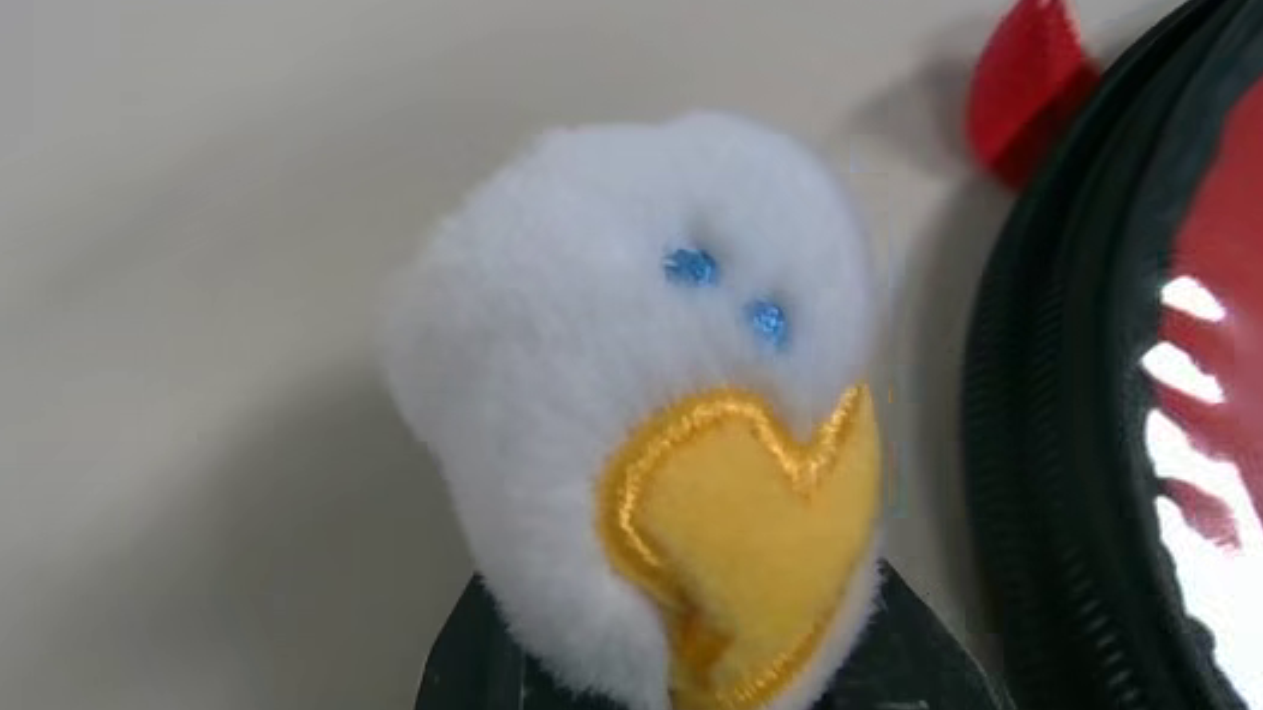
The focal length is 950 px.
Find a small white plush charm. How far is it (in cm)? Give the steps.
Location: (625, 349)
Endpoints: (540, 138), (818, 691)
Apparent size = √((818 - 540)² + (691 - 138)²) = 619 px
True size ≈ 4.7 cm
Distance from the camera = focal length × true size / apparent size = 950 × 4.7 / 619 = 7.2 cm
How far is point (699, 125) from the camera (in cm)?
7.8
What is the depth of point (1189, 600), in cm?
10.1
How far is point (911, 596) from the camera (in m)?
0.082
